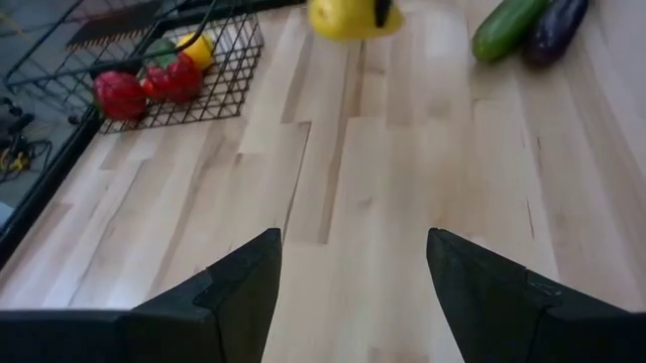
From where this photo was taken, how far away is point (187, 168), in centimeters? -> 40.2 cm, roughly.
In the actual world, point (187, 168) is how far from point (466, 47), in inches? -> That's roughly 14.6 in.
